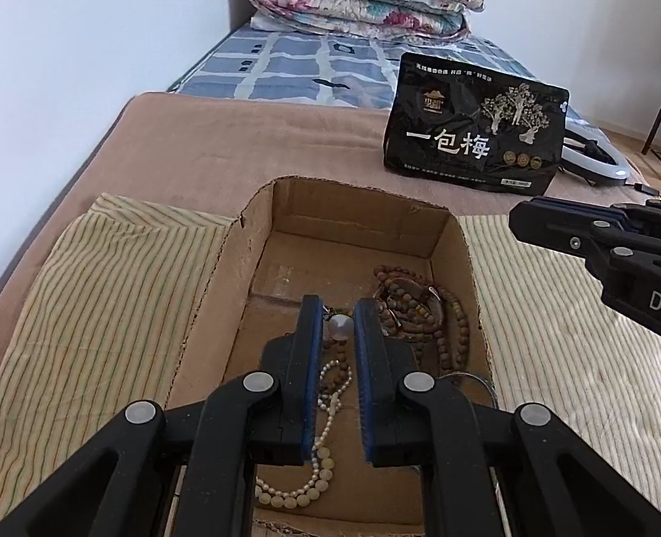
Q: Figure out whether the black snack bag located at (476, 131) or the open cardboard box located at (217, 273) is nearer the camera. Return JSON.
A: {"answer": "open cardboard box"}
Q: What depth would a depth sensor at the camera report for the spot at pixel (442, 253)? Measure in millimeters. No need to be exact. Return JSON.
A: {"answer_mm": 326}
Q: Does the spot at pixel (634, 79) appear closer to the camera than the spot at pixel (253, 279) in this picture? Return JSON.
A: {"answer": false}
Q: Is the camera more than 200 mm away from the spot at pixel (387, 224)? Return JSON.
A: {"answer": true}
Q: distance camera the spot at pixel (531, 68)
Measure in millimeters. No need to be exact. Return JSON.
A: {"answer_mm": 1464}
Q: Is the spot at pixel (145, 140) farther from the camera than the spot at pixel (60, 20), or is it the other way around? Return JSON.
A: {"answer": "spot at pixel (145, 140)"}
